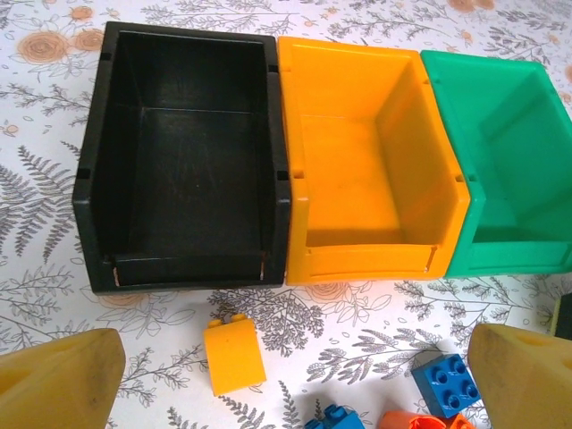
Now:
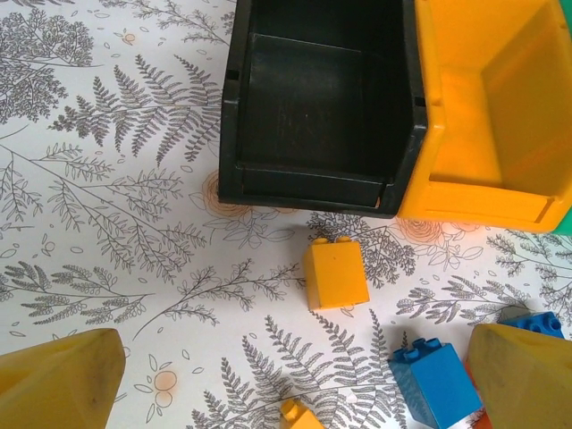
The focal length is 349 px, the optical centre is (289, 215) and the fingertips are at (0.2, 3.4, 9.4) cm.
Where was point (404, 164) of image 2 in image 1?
[276, 236]
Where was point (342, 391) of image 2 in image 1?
out of view
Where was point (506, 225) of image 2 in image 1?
[397, 277]
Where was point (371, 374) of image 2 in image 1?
out of view
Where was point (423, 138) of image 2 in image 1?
[289, 211]
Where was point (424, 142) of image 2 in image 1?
[291, 215]
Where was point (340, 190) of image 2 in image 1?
[221, 268]
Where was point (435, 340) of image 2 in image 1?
[340, 408]
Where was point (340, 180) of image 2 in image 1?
[217, 257]
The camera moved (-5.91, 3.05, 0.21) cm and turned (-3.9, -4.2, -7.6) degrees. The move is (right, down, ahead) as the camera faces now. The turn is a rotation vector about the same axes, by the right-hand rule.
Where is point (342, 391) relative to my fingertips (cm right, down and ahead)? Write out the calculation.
In image 1: out of view, so can't triangulate
Estimated depth ≈ 22.2 cm
Right of the camera = (x - centre x) * depth / focal length = (342 - 289) * 22.2 / 349 = 3.4 cm
Down from the camera = (y - centre y) * depth / focal length = (391 - 215) * 22.2 / 349 = 11.2 cm
Offset = (right, down, depth) - fingertips = (3.4, 11.2, 22.2) - (0.2, 3.4, 9.4) = (3.2, 7.8, 12.8) cm
Would the fingertips close on that exact spot? no
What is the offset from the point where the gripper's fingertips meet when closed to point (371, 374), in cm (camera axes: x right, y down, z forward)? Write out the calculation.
In image 1: out of view, so can't triangulate
Estimated depth ≈ 22.8 cm
Right of the camera = (x - centre x) * depth / focal length = (371 - 289) * 22.8 / 349 = 5.4 cm
Down from the camera = (y - centre y) * depth / focal length = (374 - 215) * 22.8 / 349 = 10.4 cm
Offset = (right, down, depth) - fingertips = (5.4, 10.4, 22.8) - (0.2, 3.4, 9.4) = (5.2, 7.0, 13.4) cm
Would the fingertips close on that exact spot? no
